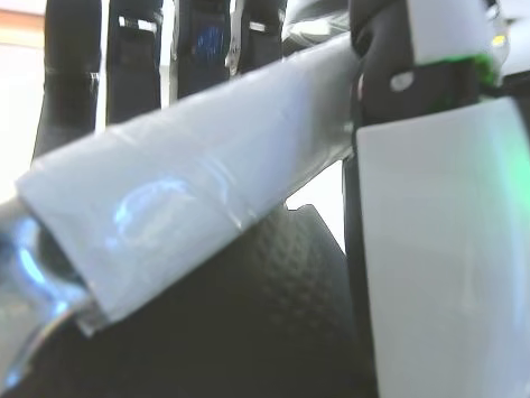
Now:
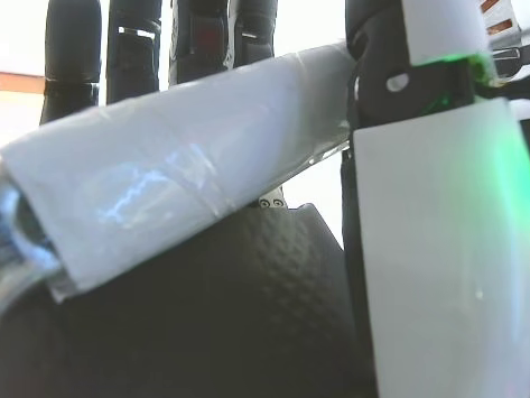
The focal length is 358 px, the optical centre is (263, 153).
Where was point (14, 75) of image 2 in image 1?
[3, 12]
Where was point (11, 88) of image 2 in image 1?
[0, 24]
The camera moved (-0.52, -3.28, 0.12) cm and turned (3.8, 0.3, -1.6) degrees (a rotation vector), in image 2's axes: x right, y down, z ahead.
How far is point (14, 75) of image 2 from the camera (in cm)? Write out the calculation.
In image 1: (3, 12)
Lens distortion: too large to triangulate
Depth by eye ≈ 24.4 cm
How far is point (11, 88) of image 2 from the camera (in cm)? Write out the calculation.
In image 1: (0, 24)
Lens distortion: too large to triangulate
Depth by eye ≈ 24.5 cm
